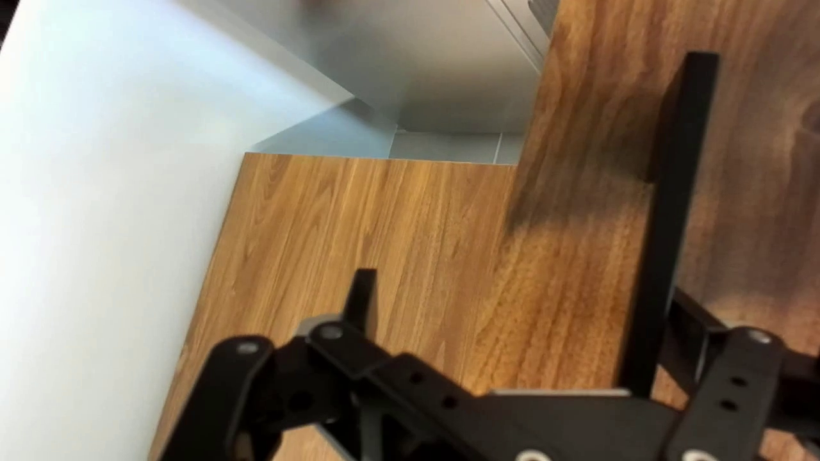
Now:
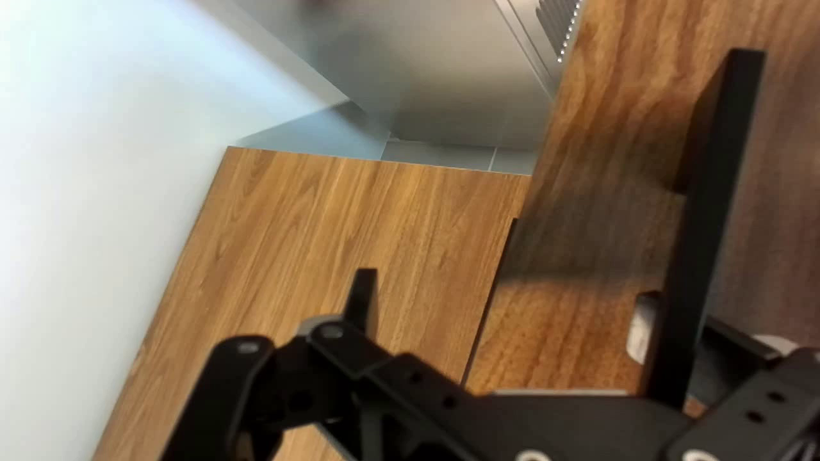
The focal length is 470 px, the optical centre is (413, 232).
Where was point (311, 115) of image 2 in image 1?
[319, 115]
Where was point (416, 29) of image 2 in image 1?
[415, 30]
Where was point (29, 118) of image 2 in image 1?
[63, 145]
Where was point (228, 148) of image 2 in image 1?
[245, 155]
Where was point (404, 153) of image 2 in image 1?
[413, 144]
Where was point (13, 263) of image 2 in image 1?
[63, 279]
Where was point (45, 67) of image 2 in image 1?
[73, 95]
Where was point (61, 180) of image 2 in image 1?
[97, 199]
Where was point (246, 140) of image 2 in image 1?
[261, 145]
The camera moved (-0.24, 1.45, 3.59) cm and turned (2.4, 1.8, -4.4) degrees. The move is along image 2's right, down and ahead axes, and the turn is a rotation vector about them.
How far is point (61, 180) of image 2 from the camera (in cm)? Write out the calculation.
Match in image 1: (97, 199)
Lens distortion: small
Corrected for the turn = (97, 199) rotated by (-2.4, -1.8, 4.4) degrees = (79, 193)
Parallax in x = 79 − 61 = 18 px
Pixels from centre = 79 − 413 = -334 px
Depth = (focal length × move right − pixels from centre × move ahead) ÷ parallax = (470 × (-0.24) − (-334) × 3.59) ÷ 18 = (-112.8 − (-1199.06)) ÷ 18 = 1086.26 ÷ 18 = 60.3 cm
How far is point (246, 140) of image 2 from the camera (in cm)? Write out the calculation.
Match in image 1: (261, 145)
Lens distortion: small
Corrected for the turn = (261, 145) rotated by (-2.4, -1.8, 4.4) degrees = (252, 152)
Parallax in y = 152 − 140 = 12 px
Pixels from centre = 152 − 232 = -80 px
Depth = (focal length × move down − pixels from centre × move ahead) ÷ parallax = (470 × 1.45 − (-80) × 3.59) ÷ 12 = (681.5 − (-287.2)) ÷ 12 = 968.7 ÷ 12 = 80.7 cm
